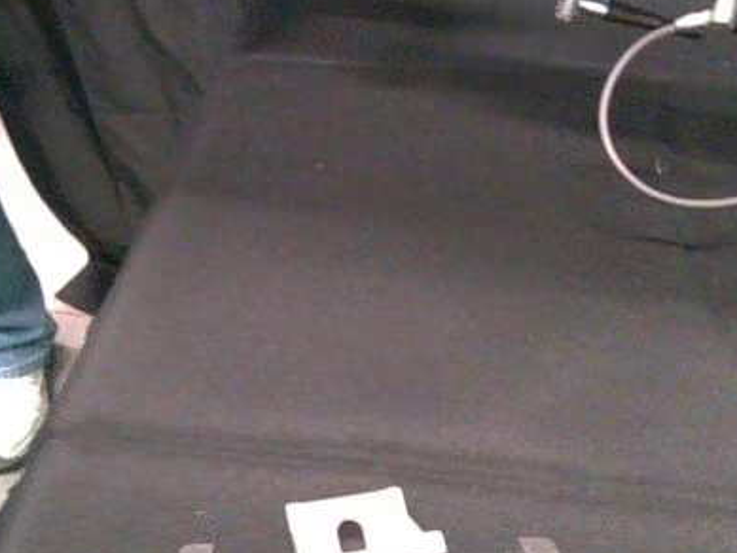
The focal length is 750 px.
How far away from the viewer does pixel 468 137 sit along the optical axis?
0.386 m

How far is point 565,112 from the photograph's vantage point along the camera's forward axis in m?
0.406

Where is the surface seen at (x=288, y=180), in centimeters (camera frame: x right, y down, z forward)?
(-3.8, -4.5, 35.4)

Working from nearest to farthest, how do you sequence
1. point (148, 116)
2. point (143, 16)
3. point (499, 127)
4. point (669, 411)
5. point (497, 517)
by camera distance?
point (497, 517)
point (669, 411)
point (499, 127)
point (143, 16)
point (148, 116)

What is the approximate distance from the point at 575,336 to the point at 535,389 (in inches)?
1.29

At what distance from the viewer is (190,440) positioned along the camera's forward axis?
24.7cm

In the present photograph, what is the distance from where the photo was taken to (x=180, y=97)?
107.9 centimetres

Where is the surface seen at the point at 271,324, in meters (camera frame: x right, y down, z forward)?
(-0.038, 0.019, 0.287)

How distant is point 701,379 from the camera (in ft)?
0.918

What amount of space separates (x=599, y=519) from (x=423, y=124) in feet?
0.739

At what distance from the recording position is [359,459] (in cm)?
24.6

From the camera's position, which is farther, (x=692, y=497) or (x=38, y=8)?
(x=38, y=8)

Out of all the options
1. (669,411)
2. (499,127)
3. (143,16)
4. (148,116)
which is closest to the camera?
(669,411)

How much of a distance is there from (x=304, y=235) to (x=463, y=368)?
0.095 meters

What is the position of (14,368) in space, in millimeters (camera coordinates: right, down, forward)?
(-504, 131, 1021)

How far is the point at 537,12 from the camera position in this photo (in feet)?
1.605

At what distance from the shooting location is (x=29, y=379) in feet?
3.419

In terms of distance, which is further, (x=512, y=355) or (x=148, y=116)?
(x=148, y=116)

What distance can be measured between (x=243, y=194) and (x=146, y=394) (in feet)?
0.392

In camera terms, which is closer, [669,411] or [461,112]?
[669,411]

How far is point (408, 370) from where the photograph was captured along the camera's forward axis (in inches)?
10.82

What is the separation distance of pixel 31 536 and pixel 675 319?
24.7 cm

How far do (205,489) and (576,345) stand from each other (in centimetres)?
14.8
